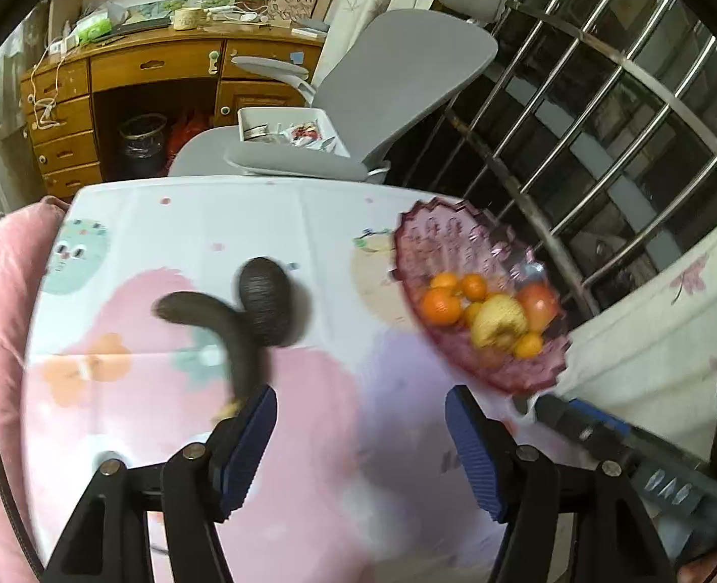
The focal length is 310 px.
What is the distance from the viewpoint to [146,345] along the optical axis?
0.796 feet

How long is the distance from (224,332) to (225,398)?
0.060m

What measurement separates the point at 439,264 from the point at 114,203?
17.86 inches

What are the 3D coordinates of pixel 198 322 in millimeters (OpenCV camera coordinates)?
(-144, 26, 253)

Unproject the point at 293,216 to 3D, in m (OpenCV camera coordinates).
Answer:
(-0.083, -0.097, 0.389)

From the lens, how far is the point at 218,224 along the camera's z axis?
0.346 m

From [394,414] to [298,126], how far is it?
0.784 meters

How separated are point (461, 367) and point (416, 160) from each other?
78.2 cm

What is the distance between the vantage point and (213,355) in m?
0.263

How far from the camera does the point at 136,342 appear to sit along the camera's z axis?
0.240 metres

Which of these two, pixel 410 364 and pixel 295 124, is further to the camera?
pixel 295 124

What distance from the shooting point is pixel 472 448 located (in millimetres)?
86

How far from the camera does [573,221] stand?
472mm

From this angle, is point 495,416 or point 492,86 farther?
point 492,86

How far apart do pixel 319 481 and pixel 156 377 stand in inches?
6.84

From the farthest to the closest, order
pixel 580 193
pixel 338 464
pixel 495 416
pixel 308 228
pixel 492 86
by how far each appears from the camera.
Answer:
1. pixel 492 86
2. pixel 580 193
3. pixel 308 228
4. pixel 495 416
5. pixel 338 464

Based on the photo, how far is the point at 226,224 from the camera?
0.349m

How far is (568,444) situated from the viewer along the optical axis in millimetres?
335

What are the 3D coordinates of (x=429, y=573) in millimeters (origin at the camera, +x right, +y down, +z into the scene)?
(70, 271, 202)

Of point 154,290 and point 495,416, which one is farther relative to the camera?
point 495,416

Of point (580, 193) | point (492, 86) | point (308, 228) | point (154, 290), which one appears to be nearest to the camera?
point (154, 290)

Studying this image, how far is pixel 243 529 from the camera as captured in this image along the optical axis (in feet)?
0.614

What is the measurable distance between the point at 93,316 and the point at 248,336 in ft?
0.592
